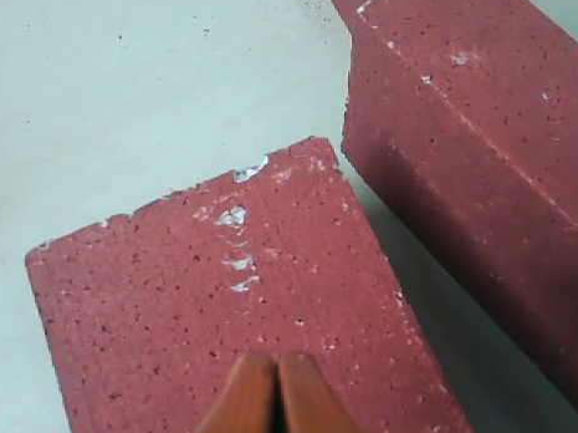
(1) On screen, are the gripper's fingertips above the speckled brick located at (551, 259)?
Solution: No
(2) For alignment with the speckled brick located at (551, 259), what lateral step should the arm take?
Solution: Right by 10 cm
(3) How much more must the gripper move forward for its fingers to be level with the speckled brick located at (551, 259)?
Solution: 11 cm
